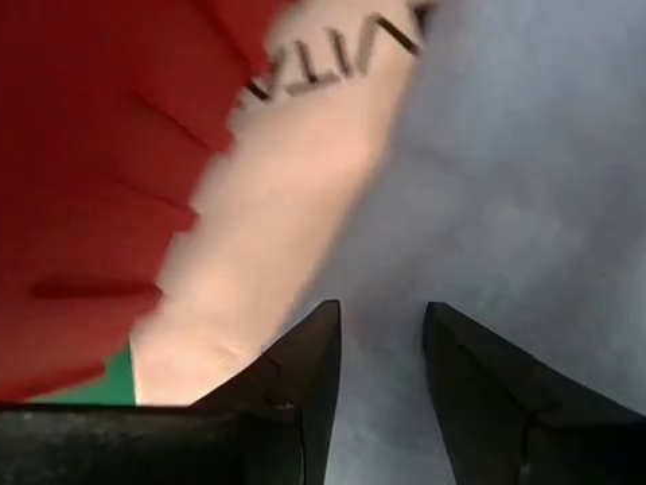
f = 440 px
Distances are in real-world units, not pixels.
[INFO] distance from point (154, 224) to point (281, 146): 0.055 metres
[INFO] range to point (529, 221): 0.119 metres
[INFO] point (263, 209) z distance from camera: 0.163 metres
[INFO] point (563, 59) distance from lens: 0.121 metres
